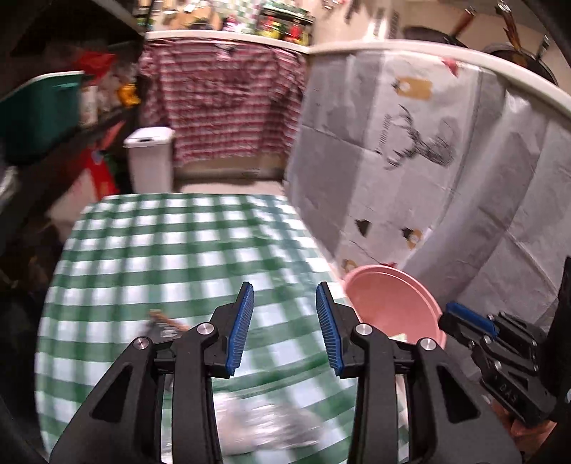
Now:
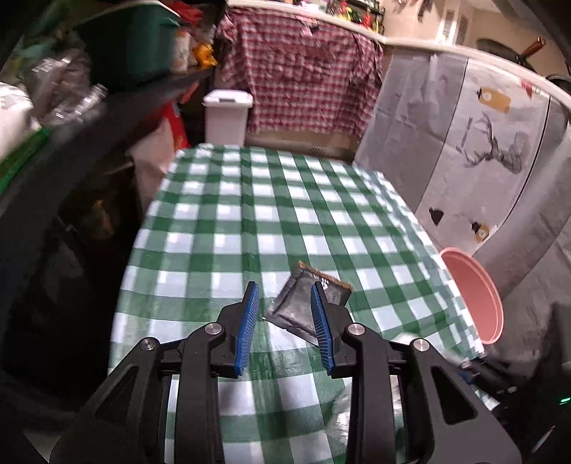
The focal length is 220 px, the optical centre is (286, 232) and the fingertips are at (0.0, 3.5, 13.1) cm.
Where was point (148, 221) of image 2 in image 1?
[55, 280]
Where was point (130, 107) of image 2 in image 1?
[35, 178]
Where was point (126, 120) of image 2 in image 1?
[33, 191]
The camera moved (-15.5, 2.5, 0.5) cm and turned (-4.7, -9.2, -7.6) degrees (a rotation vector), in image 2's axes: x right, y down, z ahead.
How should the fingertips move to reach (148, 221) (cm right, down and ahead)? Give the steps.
Same point in image 1: (55, 280)
Lens distortion: too large to triangulate
Depth: about 25.0 cm
Right of the camera: about -18.3 cm
Down from the camera: about -1.5 cm
From the fingertips = (right, down, depth) - fingertips = (-18.3, -1.5, 25.0) - (0.0, 3.5, 13.1) = (-18.3, -5.0, 11.9) cm
Is that point where the fingertips would close? no
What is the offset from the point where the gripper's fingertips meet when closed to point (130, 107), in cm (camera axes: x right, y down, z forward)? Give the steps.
Same point in image 1: (35, 178)
Lens distortion: too large to triangulate
Depth: about 17.8 cm
Right of the camera: about -18.3 cm
Down from the camera: about -14.7 cm
From the fingertips = (right, down, depth) - fingertips = (-18.3, -14.7, 17.8) - (0.0, 3.5, 13.1) = (-18.3, -18.2, 4.7) cm
Is that point where the fingertips would close? no
